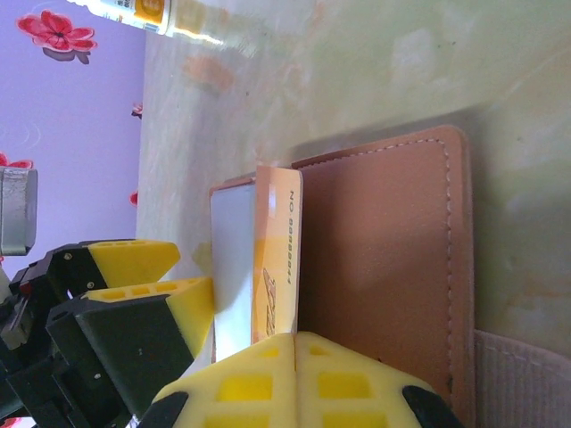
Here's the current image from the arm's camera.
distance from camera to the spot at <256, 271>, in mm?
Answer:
127mm
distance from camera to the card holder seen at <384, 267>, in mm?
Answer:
86mm
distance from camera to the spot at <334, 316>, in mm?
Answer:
103mm
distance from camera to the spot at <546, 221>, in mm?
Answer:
60mm
